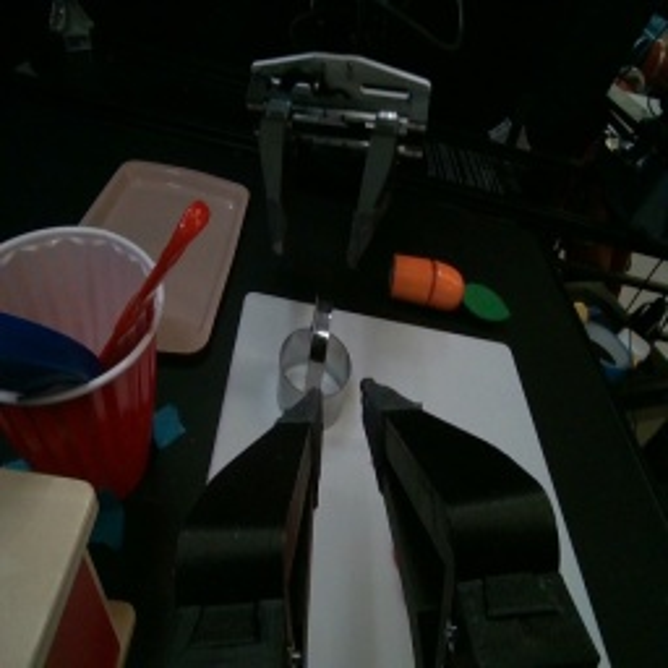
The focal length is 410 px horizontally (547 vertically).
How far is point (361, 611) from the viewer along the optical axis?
253 mm

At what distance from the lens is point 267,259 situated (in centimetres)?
43.0

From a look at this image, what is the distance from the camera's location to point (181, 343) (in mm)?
337

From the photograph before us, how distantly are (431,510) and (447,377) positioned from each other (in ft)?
1.040

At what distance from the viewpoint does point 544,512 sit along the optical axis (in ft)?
0.237

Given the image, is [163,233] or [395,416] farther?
[163,233]

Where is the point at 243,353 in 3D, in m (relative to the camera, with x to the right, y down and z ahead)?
(-0.077, 0.013, 0.350)

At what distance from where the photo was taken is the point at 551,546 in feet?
0.234

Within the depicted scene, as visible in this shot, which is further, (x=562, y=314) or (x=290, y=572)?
(x=562, y=314)

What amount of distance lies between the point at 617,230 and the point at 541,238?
139 millimetres

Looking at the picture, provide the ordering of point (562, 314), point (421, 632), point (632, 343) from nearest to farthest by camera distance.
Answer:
point (421, 632)
point (562, 314)
point (632, 343)

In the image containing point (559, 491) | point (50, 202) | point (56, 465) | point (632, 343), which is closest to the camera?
point (56, 465)

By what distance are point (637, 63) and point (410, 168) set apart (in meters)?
1.422

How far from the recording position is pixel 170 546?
0.254 m

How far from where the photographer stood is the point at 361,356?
37.7 centimetres

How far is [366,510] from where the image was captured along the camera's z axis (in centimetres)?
29.3

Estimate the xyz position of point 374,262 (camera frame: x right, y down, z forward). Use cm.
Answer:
(4.6, -6.1, 46.6)

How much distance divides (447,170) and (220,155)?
361 mm

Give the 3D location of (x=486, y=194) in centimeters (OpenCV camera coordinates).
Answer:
(22.3, -15.3, 59.4)

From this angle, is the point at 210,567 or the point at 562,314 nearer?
the point at 210,567

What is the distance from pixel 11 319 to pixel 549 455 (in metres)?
0.382

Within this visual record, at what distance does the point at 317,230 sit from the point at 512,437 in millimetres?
267

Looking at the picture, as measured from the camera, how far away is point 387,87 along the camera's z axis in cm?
28.7
